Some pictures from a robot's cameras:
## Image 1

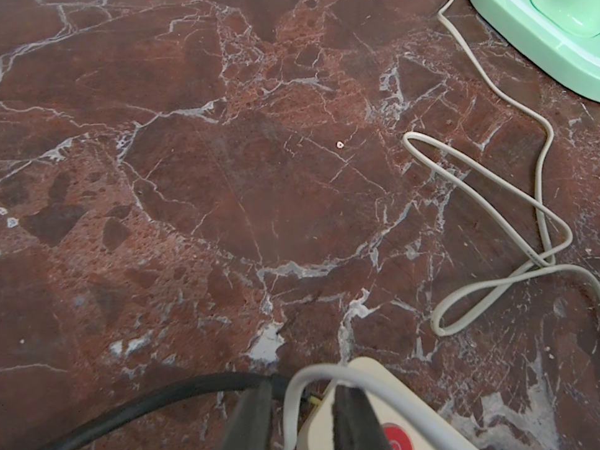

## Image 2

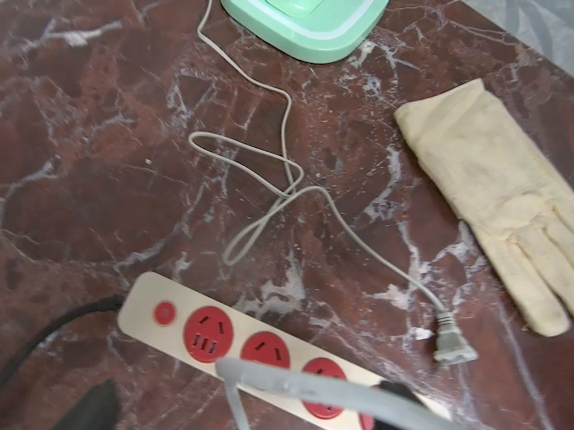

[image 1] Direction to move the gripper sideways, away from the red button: left.
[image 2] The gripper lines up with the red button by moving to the left.
